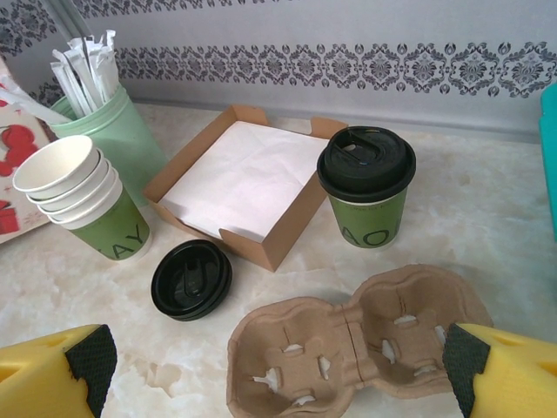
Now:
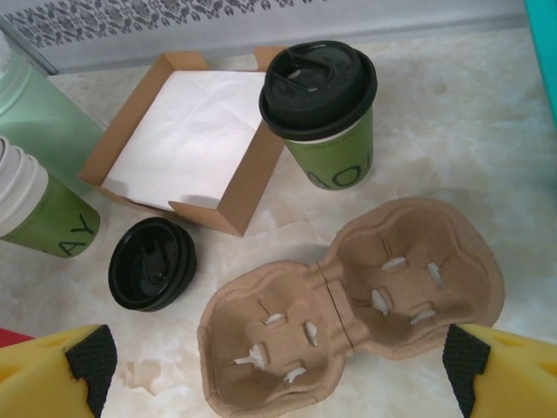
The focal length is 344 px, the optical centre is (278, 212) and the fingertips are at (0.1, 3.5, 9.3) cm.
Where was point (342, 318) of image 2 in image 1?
[358, 355]
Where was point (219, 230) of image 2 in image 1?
[255, 262]
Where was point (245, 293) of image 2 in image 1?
[274, 319]
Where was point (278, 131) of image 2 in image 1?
[329, 189]
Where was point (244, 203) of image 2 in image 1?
[283, 243]
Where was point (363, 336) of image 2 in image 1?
[372, 374]
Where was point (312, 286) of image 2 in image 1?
[333, 323]
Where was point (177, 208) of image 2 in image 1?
[224, 236]
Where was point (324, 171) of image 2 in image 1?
[358, 229]
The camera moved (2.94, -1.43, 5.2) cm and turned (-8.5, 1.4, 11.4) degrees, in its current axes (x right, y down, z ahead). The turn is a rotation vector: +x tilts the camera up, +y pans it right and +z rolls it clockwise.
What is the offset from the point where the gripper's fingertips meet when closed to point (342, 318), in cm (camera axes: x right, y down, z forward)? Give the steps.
Match in image 1: (358, 355)
Lens distortion: small
Without the rotation = (358, 355) rotated by (8.5, -1.4, -11.4) degrees = (366, 281)
Parallax in y = 281 - 318 = -37 px
Pixels from centre = 281 - 212 = 69 px
Depth = (focal length * move down - pixels from centre * move ahead) / parallax = (344 * (-1.43) - 69 * 5.2) / (-37) = (-491.92 - 358.8) / (-37) = -850.72 / (-37) = 23.0 cm
Right of the camera = (x - centre x) * depth / focal length = (342 - 278) * 23.0 / 344 = 4.3 cm
Down from the camera = (y - centre y) * depth / focal length = (318 - 212) * 23.0 / 344 = 7.1 cm
Offset = (right, down, depth) - fingertips = (4.3, 7.1, 23.0) - (0.1, 3.5, 9.3) = (4.2, 3.6, 13.7) cm
Between the fingers? no
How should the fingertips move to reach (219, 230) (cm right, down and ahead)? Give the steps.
Match in image 1: (255, 262)
Lens distortion: small
Without the rotation = (255, 262) rotated by (8.5, -1.4, -11.4) degrees = (252, 215)
Parallax in x = 252 - 219 = 33 px
Pixels from centre = 252 - 278 = -26 px
Depth = (focal length * move right - pixels from centre * move ahead) / parallax = (344 * 2.94 - (-26) * 5.2) / 33 = (1011.36 - (-135.2)) / 33 = 1146.56 / 33 = 34.7 cm
Right of the camera = (x - centre x) * depth / focal length = (219 - 278) * 34.7 / 344 = -6.0 cm
Down from the camera = (y - centre y) * depth / focal length = (230 - 212) * 34.7 / 344 = 1.8 cm
Offset = (right, down, depth) - fingertips = (-6.0, 1.8, 34.7) - (0.1, 3.5, 9.3) = (-6.1, -1.7, 25.4) cm
Between the fingers? no
